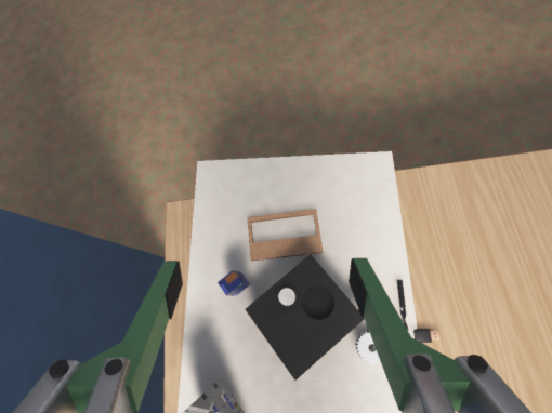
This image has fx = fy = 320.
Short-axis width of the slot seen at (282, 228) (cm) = 4
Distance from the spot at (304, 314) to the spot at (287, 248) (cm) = 11
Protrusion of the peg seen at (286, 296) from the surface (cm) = 1
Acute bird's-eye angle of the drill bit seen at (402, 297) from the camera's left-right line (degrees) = 89
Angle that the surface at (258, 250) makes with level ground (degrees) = 0
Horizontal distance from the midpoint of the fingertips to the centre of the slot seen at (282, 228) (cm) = 10
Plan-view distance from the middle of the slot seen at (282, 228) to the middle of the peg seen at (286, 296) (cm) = 11
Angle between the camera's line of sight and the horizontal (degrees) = 73
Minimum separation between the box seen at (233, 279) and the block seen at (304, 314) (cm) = 3
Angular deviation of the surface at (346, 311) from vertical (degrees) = 90
